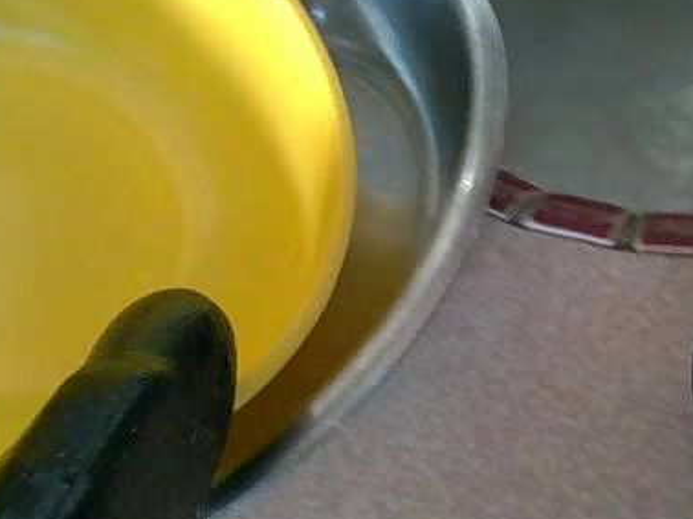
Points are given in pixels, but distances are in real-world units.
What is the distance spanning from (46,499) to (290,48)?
0.305 ft

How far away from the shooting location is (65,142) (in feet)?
0.48

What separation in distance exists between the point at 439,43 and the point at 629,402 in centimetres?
8.1

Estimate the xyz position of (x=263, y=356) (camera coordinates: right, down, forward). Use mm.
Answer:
(-14, 16, 124)

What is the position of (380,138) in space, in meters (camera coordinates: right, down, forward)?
(0.008, -0.026, 0.161)

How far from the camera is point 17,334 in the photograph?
0.451 feet

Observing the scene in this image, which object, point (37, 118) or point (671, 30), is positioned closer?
point (37, 118)

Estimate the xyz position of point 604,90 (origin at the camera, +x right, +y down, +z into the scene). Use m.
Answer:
(0.128, -0.083, 0.354)

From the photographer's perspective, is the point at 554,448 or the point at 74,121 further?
the point at 74,121

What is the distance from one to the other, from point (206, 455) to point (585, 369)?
68mm

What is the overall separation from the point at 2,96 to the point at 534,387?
0.12 meters

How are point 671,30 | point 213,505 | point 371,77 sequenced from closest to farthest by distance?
point 213,505
point 371,77
point 671,30

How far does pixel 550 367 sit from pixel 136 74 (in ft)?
0.32

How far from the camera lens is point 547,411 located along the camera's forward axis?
12.2 cm

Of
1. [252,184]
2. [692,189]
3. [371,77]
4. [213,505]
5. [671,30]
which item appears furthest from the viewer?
[671,30]

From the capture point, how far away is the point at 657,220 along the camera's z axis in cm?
13.6

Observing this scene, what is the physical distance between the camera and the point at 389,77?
16.6 cm

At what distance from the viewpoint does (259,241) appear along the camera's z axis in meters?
0.14

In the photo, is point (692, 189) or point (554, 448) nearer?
point (554, 448)

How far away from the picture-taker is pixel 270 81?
5.42 inches

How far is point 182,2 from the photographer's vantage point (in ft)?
0.47

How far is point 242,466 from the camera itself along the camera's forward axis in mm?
116

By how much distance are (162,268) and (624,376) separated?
8.7cm
